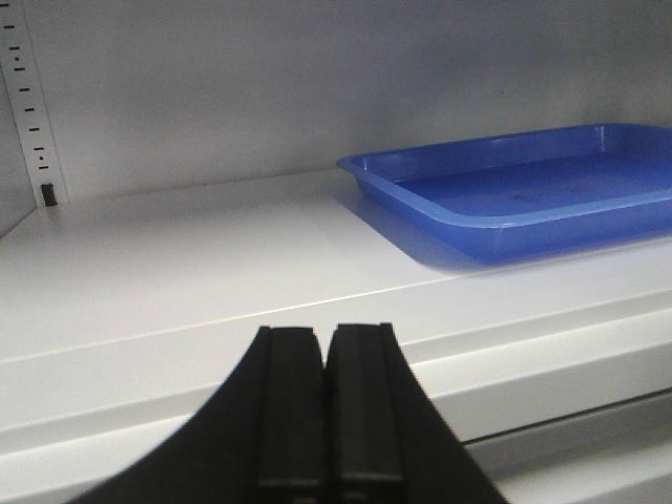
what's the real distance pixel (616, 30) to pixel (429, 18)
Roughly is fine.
Around 26 cm.

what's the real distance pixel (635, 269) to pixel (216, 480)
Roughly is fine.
Around 28 cm.

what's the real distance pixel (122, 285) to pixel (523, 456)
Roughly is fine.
Around 25 cm.

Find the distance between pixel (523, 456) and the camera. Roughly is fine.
The depth is 23 cm.

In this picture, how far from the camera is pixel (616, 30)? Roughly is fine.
Approximately 67 cm.

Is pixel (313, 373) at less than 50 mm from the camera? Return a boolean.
false

